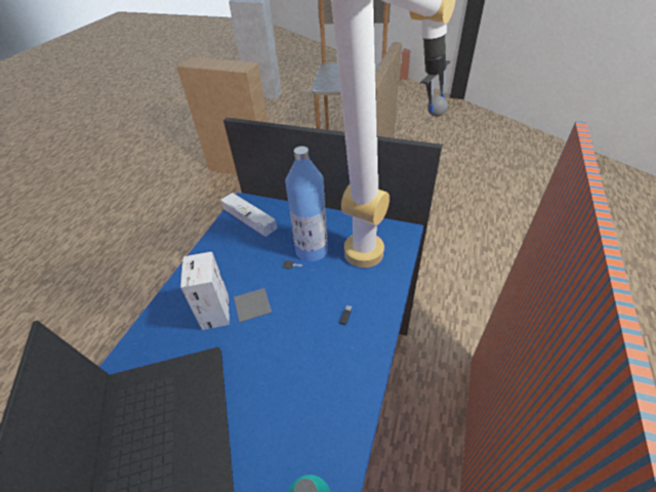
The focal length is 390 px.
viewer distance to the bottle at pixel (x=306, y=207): 90.3 centimeters
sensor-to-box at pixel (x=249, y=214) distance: 112.6 centimeters
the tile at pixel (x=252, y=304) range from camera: 94.0 centimeters
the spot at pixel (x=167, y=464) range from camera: 68.9 centimeters
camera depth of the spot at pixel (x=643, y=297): 167.6 centimeters
